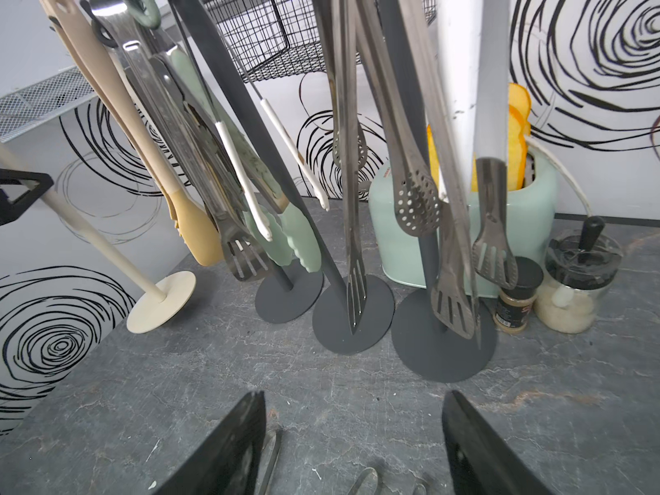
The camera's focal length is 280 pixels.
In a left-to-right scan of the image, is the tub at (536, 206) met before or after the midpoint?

after

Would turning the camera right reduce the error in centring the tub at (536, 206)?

yes

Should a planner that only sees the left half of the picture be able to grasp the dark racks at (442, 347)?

no

